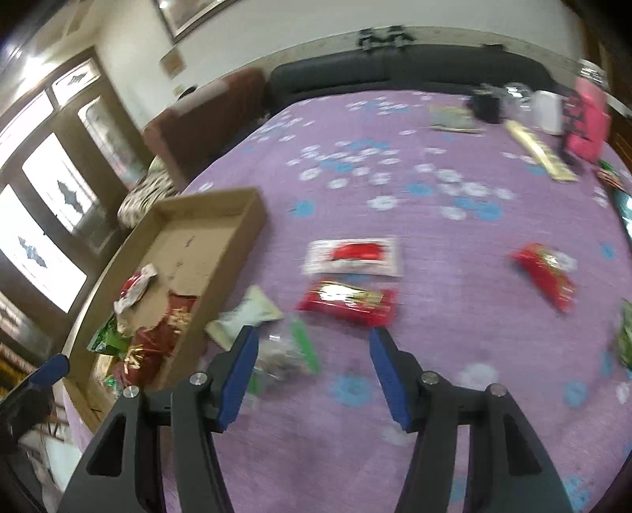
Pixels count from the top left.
### Should the operator aim the camera further right or left to push the cardboard box seen at (198, 239) out of the frame sooner?
right

### If you faced the camera, which of your ears, right or left, would be farther from the cardboard box seen at (198, 239)?
left

